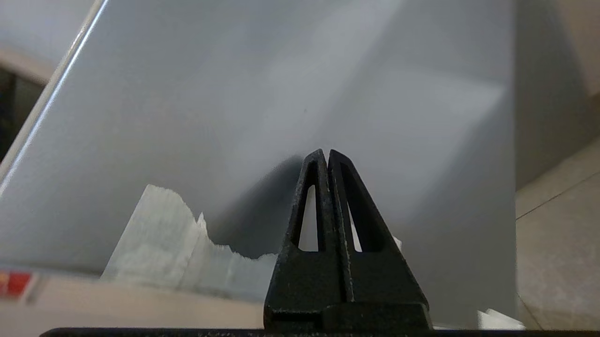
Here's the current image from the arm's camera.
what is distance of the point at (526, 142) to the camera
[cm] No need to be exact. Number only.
83
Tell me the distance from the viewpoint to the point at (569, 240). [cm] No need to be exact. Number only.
91
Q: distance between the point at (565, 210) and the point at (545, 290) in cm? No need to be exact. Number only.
25
